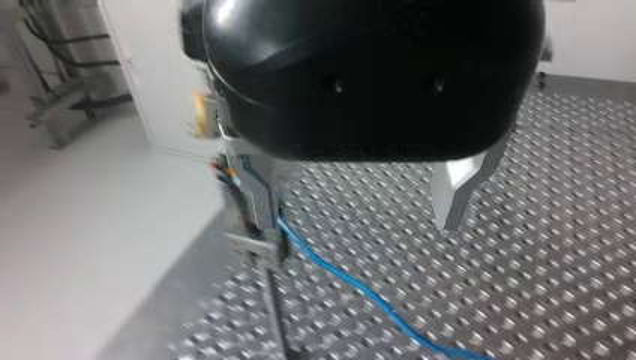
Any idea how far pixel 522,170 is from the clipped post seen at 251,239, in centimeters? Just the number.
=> 34.6
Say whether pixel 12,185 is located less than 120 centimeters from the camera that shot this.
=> no
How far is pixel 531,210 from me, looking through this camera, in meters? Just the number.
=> 0.429
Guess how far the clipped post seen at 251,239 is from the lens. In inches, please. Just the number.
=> 9.6
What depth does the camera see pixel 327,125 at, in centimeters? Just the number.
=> 8.6
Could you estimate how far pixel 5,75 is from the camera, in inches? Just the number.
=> 91.4
